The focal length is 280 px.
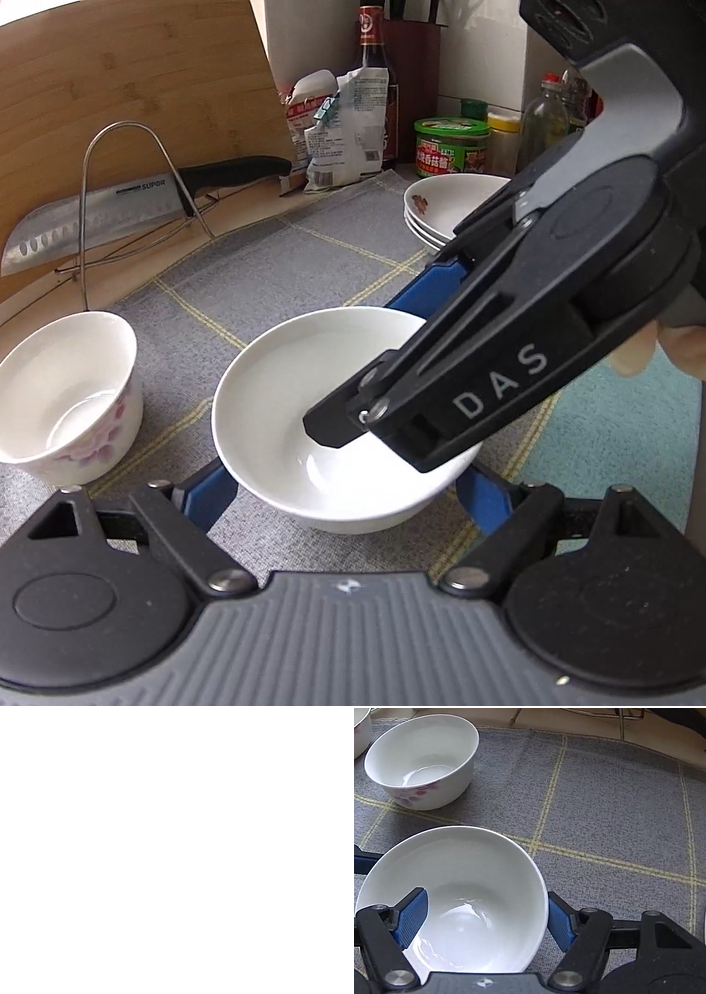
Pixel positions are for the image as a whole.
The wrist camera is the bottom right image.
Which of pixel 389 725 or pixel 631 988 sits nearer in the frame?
pixel 631 988

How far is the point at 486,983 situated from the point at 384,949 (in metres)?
0.029

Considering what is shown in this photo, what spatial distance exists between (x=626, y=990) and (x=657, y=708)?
11.97 inches

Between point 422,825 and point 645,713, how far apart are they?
1.139ft

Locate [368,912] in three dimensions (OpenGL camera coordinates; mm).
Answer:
(-53, -22, -84)

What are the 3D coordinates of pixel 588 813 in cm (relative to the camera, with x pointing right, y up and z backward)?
(5.6, 3.4, -26.2)

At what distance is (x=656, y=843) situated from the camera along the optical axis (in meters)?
0.245

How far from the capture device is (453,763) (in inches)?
11.00

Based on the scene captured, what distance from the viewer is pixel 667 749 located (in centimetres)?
32.2

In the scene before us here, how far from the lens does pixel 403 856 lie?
6.05 inches

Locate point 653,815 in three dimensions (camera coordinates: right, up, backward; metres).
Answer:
(0.122, 0.032, -0.263)

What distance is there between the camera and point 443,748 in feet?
0.906

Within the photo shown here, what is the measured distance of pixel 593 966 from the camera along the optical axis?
0.219 feet

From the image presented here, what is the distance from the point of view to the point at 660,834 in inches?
9.89

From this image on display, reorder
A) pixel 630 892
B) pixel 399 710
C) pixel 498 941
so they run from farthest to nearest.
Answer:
pixel 399 710 → pixel 630 892 → pixel 498 941

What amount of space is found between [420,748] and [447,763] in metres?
0.033

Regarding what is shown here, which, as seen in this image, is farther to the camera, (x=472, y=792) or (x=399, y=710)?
(x=399, y=710)

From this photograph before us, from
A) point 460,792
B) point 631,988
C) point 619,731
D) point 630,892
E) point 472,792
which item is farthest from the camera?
point 619,731

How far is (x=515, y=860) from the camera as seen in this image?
0.500 ft

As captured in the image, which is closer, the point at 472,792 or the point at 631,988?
the point at 631,988

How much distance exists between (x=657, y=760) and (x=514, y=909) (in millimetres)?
261

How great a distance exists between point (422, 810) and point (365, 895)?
4.73 inches

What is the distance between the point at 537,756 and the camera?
30.5cm
